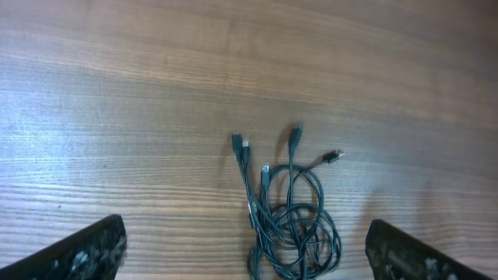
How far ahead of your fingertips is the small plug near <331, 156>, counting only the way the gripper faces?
approximately 23.3 centimeters
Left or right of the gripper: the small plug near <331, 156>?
right
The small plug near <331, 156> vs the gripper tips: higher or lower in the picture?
higher
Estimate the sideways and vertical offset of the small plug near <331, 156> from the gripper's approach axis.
11.3 centimeters to the right; 10.1 centimeters down
